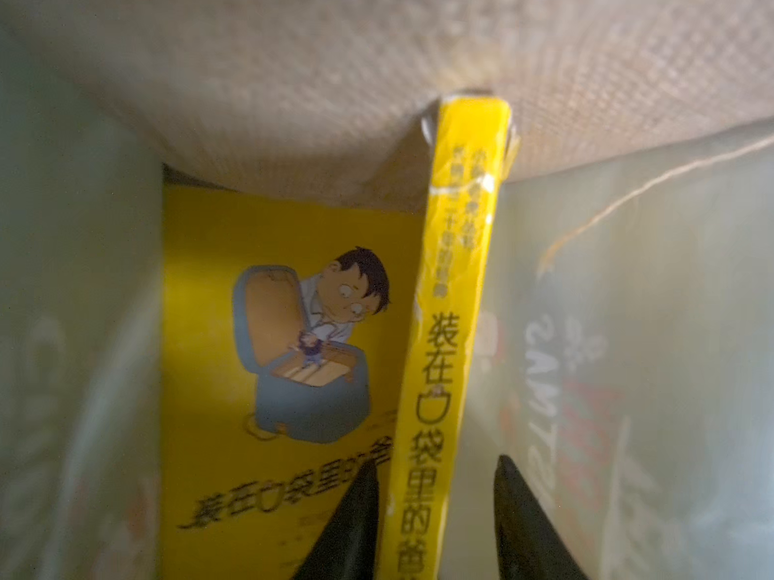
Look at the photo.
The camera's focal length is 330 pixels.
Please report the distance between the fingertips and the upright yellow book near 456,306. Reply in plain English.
The straight-line distance between the gripper tips and the upright yellow book near 456,306 is 0.054m.
